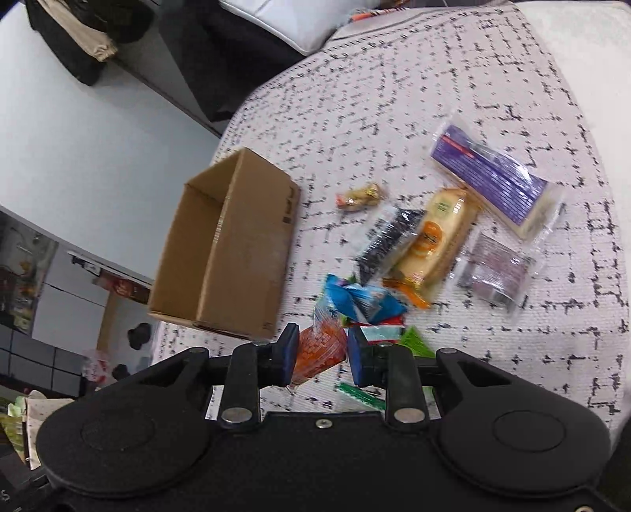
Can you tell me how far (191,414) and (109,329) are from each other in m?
2.612

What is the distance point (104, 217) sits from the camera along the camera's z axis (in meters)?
1.086

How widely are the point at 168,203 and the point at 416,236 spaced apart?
1.471 meters

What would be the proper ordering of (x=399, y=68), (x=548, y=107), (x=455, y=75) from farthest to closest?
(x=399, y=68) > (x=455, y=75) > (x=548, y=107)

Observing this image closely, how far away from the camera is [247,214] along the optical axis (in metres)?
0.292

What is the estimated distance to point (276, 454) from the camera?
0.046m

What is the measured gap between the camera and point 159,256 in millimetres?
1321

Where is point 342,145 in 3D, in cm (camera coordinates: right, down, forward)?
(2.3, -14.4, 35.4)

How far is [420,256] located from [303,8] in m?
0.575

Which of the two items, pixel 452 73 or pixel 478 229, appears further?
pixel 452 73

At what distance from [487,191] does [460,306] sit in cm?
9.0

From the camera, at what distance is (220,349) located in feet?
1.200

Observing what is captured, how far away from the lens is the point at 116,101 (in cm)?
104.4

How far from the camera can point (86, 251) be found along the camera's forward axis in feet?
3.367

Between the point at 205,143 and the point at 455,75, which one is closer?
the point at 455,75

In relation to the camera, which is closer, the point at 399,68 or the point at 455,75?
the point at 455,75

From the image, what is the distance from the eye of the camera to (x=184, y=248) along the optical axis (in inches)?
14.98

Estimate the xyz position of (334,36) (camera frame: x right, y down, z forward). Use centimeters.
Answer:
(2.0, -43.0, 44.9)

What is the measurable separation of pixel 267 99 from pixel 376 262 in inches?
19.28

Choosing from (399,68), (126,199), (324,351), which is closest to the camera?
(324,351)

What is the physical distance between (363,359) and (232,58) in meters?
0.674

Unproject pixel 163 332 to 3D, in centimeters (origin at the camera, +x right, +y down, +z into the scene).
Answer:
(-29.4, 13.3, 47.0)

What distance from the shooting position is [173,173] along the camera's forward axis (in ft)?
4.485
